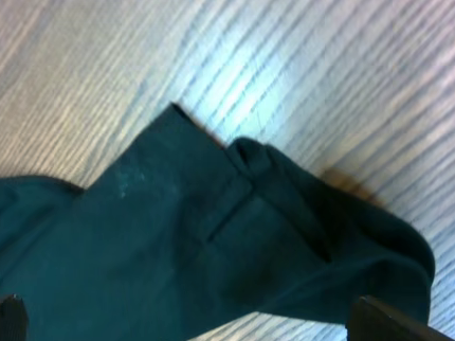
Along the direction of approach, how far does the black garment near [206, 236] lie ahead of the tips (inches)? Reply in plain English.
Around 4.7 in forward.

Do I correct left or right to get aligned with the black garment? Reply in plain English.
Right for the black garment.

